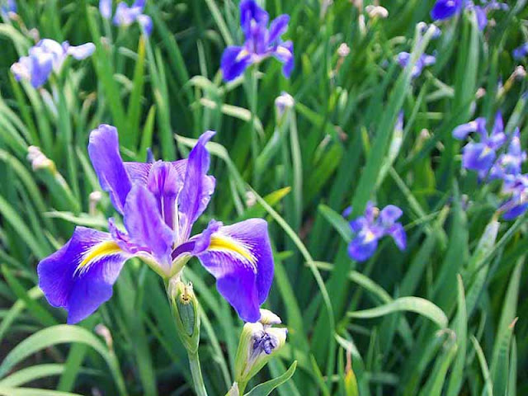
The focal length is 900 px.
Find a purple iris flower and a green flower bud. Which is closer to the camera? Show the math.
Purple iris flower: pixel (157, 233), depth ≈ 37.5 cm
Green flower bud: pixel (258, 346), depth ≈ 41.9 cm
Comparison: 37.5 < 41.9
Closer: purple iris flower
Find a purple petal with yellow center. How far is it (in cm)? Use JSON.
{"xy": [241, 265], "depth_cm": 38.4}
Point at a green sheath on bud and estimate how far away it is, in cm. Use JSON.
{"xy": [185, 313], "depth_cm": 38.1}
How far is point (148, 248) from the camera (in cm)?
38.6
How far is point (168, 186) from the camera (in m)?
0.418
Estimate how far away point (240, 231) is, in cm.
39.8
